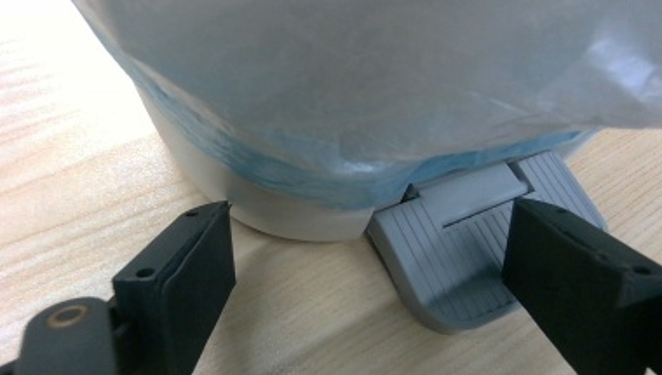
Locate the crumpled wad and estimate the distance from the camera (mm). I can't see the crumpled wad here.
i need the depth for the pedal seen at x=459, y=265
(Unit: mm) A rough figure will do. 106 millimetres
